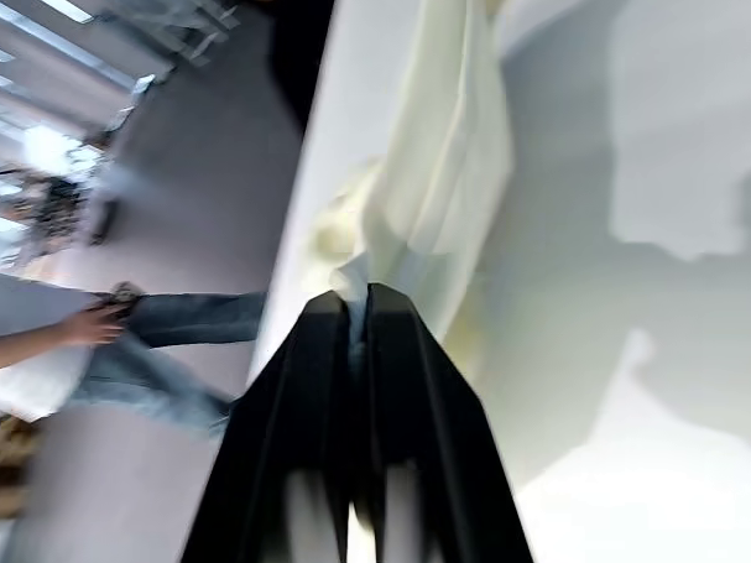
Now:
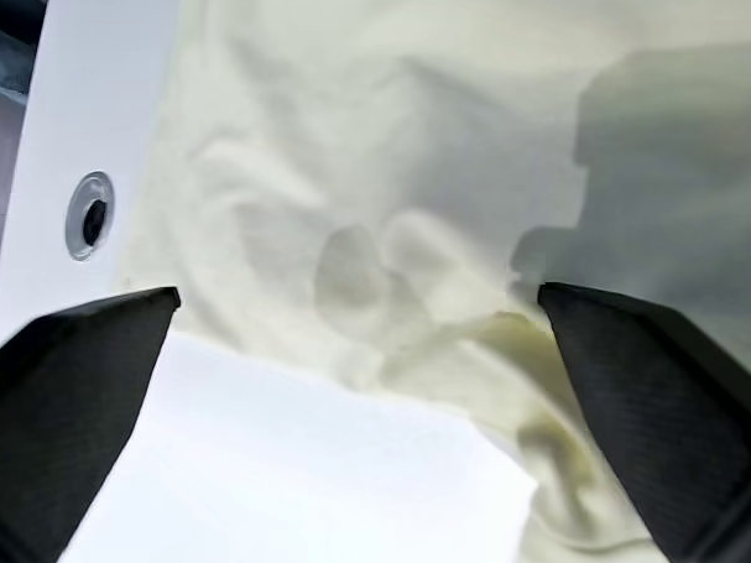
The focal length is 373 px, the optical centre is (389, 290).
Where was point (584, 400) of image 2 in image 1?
on the gripper
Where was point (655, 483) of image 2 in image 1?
on the gripper
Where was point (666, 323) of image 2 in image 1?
on the gripper
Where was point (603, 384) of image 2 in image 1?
on the gripper
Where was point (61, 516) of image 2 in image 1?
on the gripper
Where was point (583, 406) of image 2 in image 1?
on the gripper
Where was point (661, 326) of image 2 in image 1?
on the gripper
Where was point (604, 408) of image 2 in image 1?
on the gripper
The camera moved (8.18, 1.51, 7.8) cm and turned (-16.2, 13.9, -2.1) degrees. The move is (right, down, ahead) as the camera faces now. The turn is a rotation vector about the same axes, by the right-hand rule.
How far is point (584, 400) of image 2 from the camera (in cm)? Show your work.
In image 1: it moves with the camera, so can't triangulate
Depth ~ 8.2 cm
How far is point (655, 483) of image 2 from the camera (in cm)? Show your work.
In image 1: it moves with the camera, so can't triangulate
Depth ~ 6.2 cm
